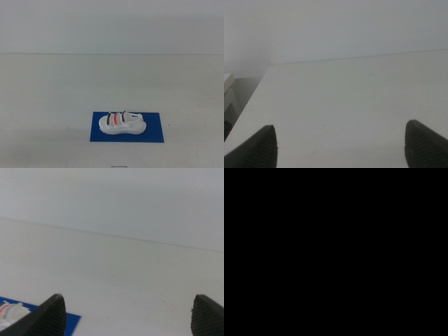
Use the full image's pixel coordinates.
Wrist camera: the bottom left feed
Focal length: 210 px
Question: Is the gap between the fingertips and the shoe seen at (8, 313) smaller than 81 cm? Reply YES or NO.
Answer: YES

